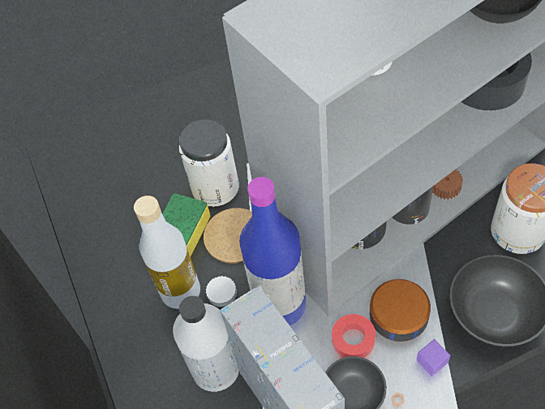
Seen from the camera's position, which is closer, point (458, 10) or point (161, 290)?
point (458, 10)

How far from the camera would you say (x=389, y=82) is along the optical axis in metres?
0.916

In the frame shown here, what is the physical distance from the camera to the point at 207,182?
115.8 cm

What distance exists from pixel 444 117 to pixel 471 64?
0.160m

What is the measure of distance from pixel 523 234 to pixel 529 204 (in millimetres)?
68

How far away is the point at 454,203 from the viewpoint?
3.854ft

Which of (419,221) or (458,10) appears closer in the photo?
(458,10)

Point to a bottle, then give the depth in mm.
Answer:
(273, 252), 929 mm

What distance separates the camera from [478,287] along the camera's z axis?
109.6 cm

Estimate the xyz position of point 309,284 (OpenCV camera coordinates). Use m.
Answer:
(0.052, 0.113, 1.081)

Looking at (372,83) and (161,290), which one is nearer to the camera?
(372,83)

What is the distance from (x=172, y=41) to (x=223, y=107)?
137.4 cm

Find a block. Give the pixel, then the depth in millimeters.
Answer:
(432, 357), 1019 millimeters

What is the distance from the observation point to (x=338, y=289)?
1.111 meters

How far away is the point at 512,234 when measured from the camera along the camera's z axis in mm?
1088

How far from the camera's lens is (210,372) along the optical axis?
99.4 centimetres

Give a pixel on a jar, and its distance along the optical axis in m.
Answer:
[526, 208], 1.029 m

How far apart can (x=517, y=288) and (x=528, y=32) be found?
0.368 m

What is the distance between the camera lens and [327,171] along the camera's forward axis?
0.803 metres

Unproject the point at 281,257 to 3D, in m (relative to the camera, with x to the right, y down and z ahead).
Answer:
(0.011, 0.065, 0.937)
